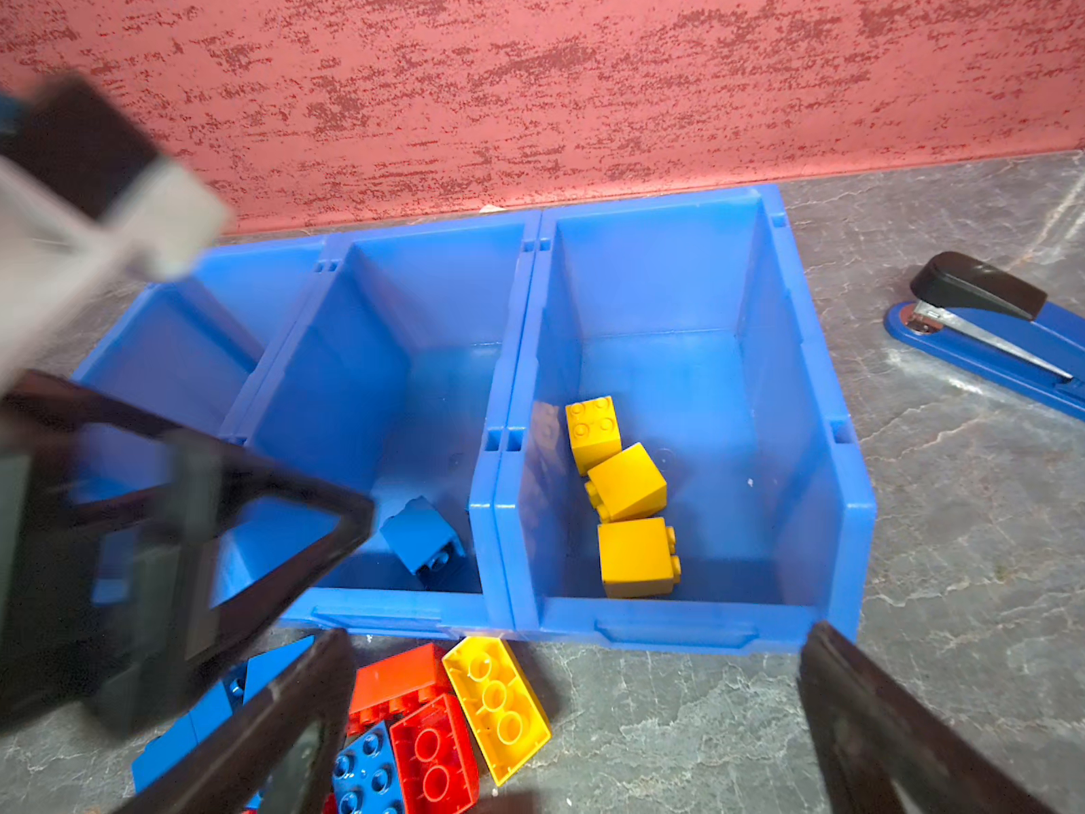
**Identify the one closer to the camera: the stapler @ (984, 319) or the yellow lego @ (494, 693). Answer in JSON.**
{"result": "yellow lego"}

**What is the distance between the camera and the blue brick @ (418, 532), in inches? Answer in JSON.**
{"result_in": 11.1}

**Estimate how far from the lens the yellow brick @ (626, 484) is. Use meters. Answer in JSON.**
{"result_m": 0.277}

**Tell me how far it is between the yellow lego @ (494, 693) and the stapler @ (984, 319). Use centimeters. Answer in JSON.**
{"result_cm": 36.9}

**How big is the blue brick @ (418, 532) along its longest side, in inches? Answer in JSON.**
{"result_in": 1.9}

